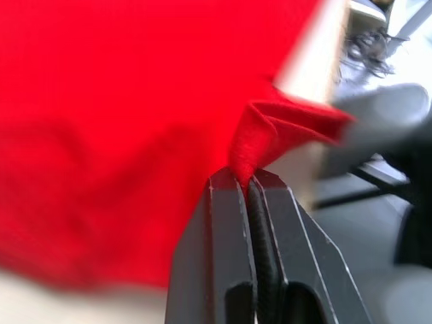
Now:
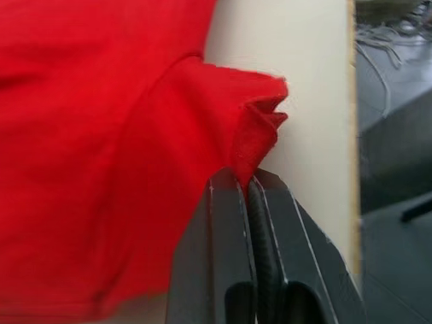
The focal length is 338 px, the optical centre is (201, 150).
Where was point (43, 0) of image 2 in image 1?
out of view
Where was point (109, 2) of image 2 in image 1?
out of view
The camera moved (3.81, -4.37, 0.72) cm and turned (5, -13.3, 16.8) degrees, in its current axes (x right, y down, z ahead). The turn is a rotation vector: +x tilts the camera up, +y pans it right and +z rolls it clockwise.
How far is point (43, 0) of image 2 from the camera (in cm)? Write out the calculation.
Match in image 1: out of view, so can't triangulate
Depth ≈ 25.6 cm
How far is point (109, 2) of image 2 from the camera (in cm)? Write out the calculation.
Match in image 1: out of view, so can't triangulate
Depth ≈ 24.6 cm
